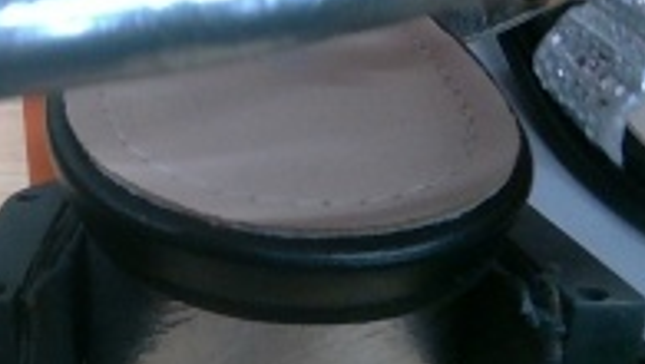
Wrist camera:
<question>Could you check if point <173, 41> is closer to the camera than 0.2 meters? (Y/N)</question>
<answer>Y</answer>
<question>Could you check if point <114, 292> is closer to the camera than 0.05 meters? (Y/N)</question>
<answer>N</answer>
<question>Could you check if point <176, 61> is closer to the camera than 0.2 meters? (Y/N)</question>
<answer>Y</answer>
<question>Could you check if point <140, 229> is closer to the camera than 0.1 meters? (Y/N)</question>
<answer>Y</answer>
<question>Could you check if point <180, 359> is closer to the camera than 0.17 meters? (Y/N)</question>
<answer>Y</answer>
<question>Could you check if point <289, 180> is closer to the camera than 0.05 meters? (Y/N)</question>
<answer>N</answer>
